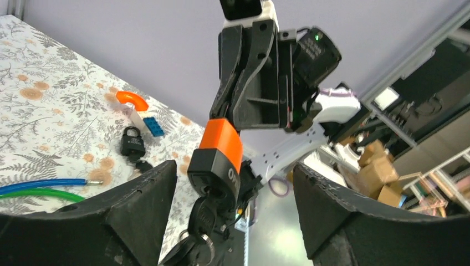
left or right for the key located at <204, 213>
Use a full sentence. The side of the gripper that the key located at <204, 213> is on is the left.
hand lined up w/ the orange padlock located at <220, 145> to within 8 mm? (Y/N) N.
